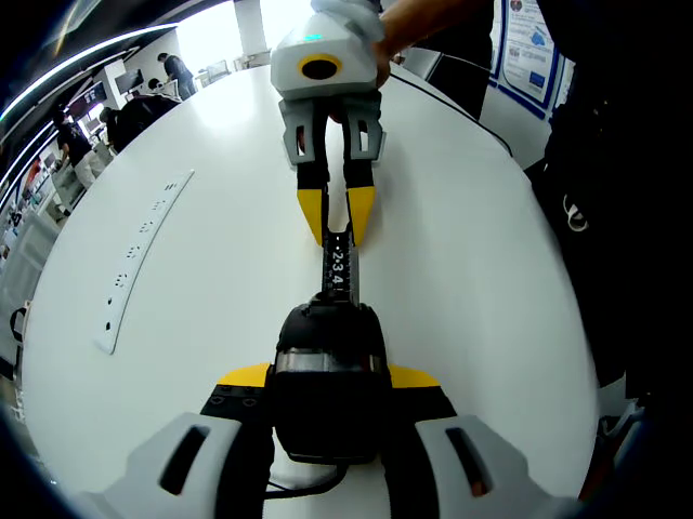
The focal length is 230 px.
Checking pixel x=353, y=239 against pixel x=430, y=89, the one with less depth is pixel x=353, y=239.
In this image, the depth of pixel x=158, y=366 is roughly 13.9 cm.
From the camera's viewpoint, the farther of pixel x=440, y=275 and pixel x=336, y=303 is pixel x=440, y=275.
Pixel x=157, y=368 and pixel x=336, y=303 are 18.2 cm apart.
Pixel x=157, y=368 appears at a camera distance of 13.8 cm.
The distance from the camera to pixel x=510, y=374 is 13.1 cm.
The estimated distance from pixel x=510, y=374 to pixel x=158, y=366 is 30.6 cm.
